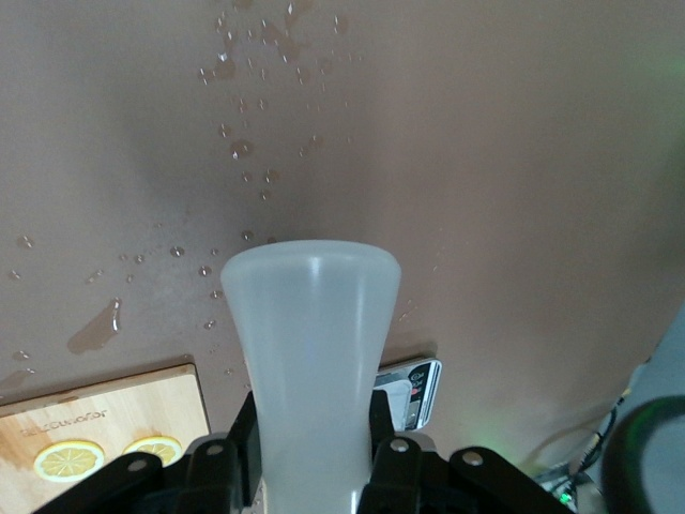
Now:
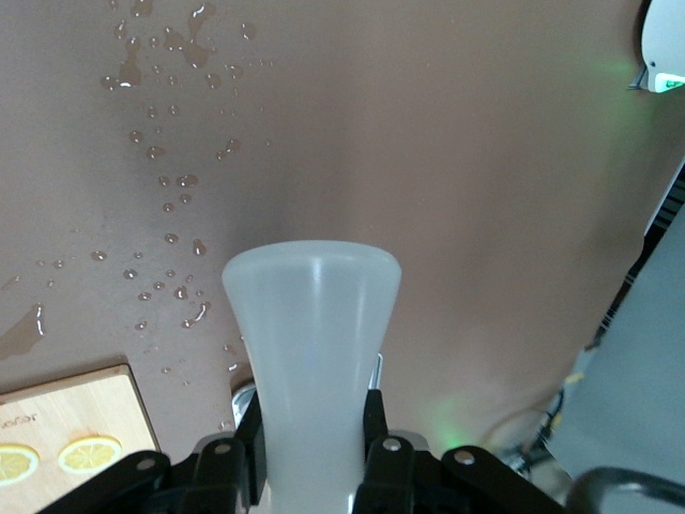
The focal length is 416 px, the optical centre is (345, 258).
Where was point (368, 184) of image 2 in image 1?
[442, 185]
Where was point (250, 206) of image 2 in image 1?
[326, 204]
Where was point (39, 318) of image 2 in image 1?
[115, 313]
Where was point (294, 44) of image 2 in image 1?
[384, 39]
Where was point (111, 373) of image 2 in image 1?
[178, 372]
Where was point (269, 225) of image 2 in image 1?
[342, 225]
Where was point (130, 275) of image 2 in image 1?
[203, 272]
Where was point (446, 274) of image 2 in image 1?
[509, 281]
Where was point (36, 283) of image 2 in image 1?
[117, 277]
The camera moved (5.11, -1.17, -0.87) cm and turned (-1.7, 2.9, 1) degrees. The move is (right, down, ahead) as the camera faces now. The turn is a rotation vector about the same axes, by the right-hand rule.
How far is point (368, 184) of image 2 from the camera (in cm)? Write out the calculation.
Match in image 1: (442, 185)
Lens distortion: small
Corrected for the turn = (442, 185) rotated by (1.7, -2.9, -1) degrees = (419, 172)
Disparity in x = 419 − 368 = 51 px
Pixels from centre = 419 − 345 = 74 px
Depth = (focal length × move right − pixels from centre × move ahead) ÷ disparity = (416 × 5.11 − 74 × (-0.87)) ÷ 51 = (2125.76 − (-64.38)) ÷ 51 = 2190.14 ÷ 51 = 42.9 cm
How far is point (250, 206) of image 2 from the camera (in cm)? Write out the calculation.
Match in image 1: (326, 204)
Lens distortion: small
Corrected for the turn = (326, 204) rotated by (1.7, -2.9, -1) degrees = (304, 192)
Disparity in x = 304 − 250 = 54 px
Pixels from centre = 304 − 345 = -41 px
Depth = (focal length × move right − pixels from centre × move ahead) ÷ disparity = (416 × 5.11 − (-41) × (-0.87)) ÷ 54 = (2125.76 − 35.67) ÷ 54 = 2090.09 ÷ 54 = 38.7 cm
